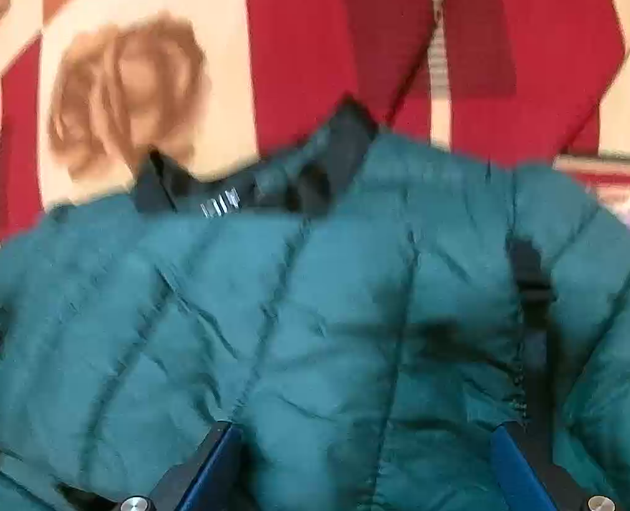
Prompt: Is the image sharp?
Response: No, the image looks soft and somewhat blurry.

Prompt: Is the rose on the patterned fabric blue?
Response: No, the rose on the fabric is brown.

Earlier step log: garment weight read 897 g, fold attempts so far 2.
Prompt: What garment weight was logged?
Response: The logged garment weight was 897 g.

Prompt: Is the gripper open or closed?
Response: The gripper is open, with its two jaws well apart.

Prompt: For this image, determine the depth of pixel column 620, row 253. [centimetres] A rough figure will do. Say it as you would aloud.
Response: Fourteen centimetres

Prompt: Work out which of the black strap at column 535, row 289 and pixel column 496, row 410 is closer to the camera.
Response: Pixel column 496, row 410

